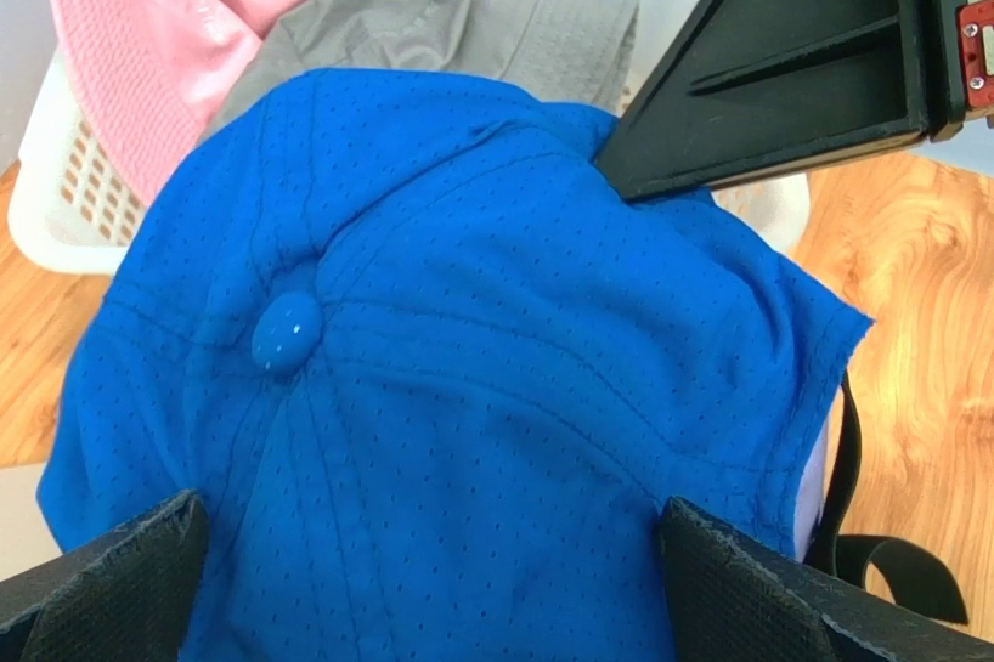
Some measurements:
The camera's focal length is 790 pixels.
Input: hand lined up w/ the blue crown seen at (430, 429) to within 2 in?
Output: yes
